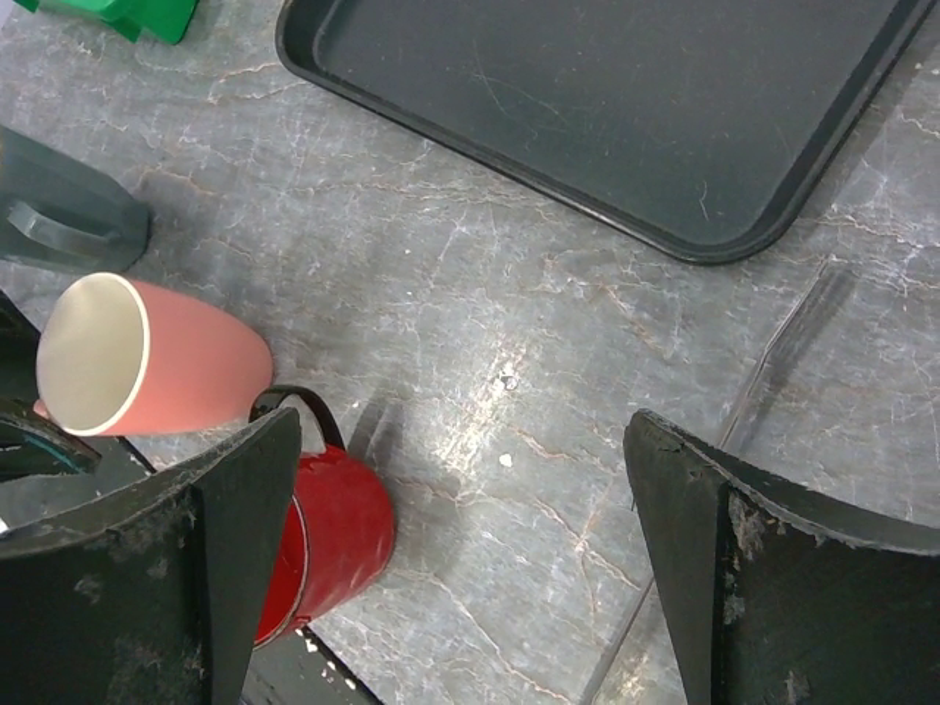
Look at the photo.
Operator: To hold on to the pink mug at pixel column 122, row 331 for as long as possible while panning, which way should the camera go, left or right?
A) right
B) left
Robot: B) left
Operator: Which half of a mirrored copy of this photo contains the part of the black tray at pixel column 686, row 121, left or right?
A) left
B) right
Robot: A) left
